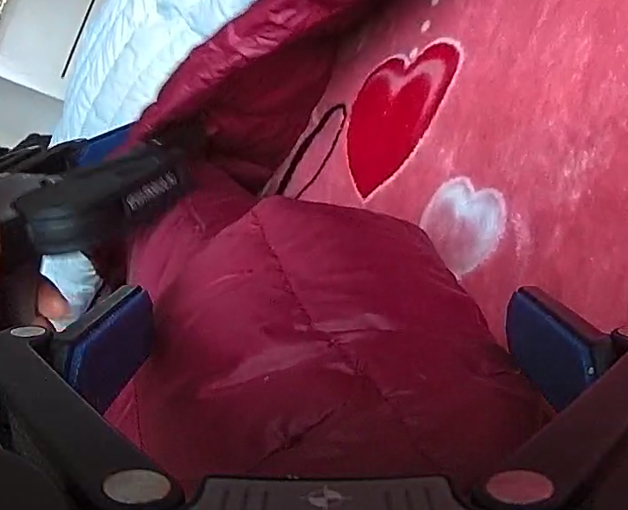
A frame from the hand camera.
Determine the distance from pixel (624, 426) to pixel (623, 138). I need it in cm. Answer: Around 12.9 cm
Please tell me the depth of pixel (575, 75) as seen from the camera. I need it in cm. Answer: Around 20.1 cm
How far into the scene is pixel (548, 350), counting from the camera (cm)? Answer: Around 11.4 cm
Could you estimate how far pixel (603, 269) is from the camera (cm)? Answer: Around 16.9 cm
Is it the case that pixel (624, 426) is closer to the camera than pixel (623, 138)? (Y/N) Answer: Y
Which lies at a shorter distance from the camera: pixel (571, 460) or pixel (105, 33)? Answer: Pixel (571, 460)
